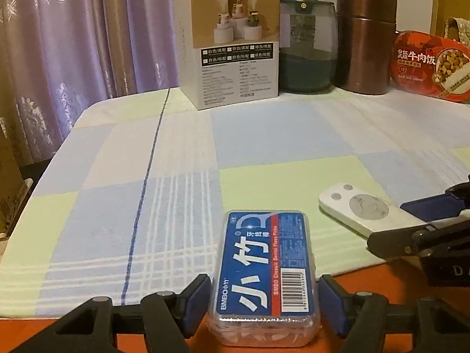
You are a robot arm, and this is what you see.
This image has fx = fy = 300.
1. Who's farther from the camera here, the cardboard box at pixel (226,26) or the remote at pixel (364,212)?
The cardboard box
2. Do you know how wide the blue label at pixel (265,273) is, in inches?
2 in
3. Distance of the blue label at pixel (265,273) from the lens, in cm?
15 cm
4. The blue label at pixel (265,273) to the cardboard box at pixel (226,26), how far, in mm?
342 mm
